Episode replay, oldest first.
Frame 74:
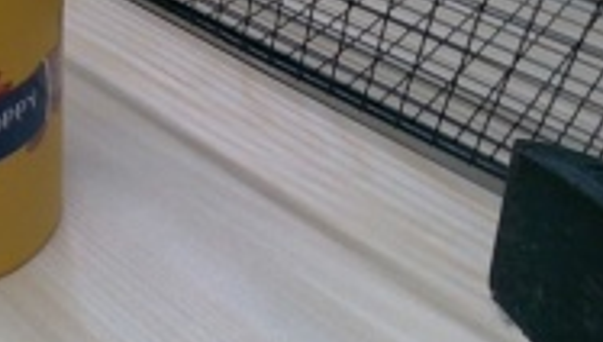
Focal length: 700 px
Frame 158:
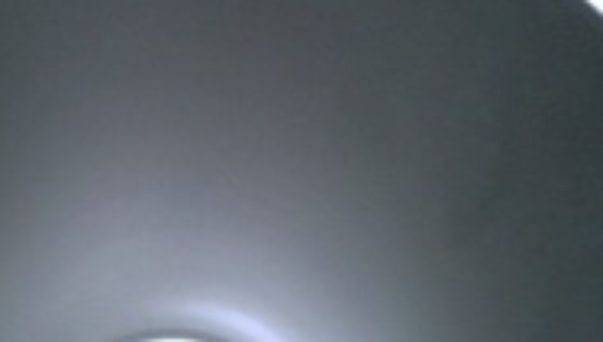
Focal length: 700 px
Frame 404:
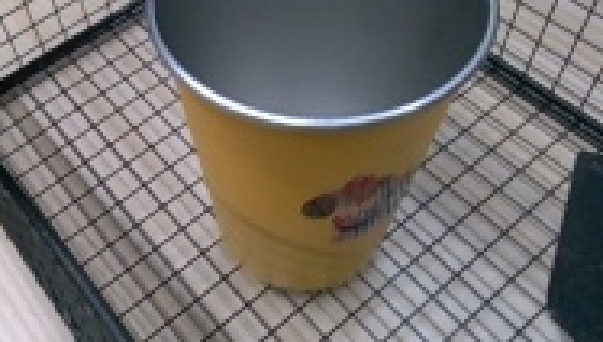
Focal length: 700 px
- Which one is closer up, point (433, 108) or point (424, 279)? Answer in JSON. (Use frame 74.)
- {"result": "point (424, 279)"}
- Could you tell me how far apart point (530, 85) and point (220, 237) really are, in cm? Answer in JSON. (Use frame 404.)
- {"result_cm": 14.4}
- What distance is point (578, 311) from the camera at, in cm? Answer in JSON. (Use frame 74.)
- {"result_cm": 8.9}
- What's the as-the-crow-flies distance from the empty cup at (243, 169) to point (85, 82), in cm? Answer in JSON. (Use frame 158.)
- {"result_cm": 2.9}
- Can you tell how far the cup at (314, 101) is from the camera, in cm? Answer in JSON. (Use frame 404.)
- {"result_cm": 25.4}
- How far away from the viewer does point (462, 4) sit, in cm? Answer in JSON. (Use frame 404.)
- {"result_cm": 19.3}
